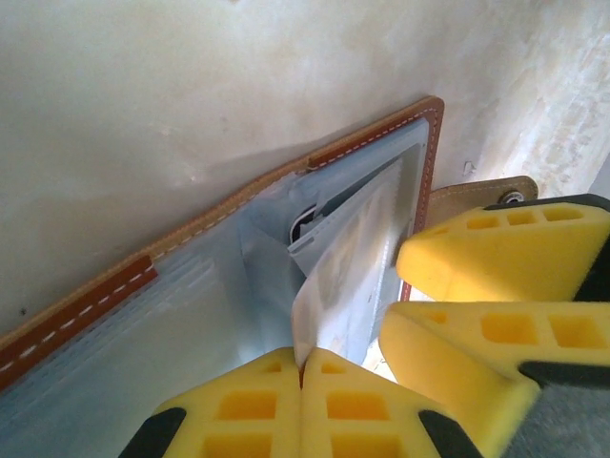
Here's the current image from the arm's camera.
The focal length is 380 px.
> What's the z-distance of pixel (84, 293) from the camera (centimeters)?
Roughly 6.6 centimeters.
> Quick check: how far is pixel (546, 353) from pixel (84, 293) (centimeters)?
Roughly 8.6 centimeters.
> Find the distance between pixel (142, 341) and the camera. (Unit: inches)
Roughly 3.0 inches.
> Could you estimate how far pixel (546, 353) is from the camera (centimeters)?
Roughly 7.0 centimeters.
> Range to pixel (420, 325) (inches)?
Roughly 3.4 inches.
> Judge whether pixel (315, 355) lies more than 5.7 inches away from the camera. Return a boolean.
False
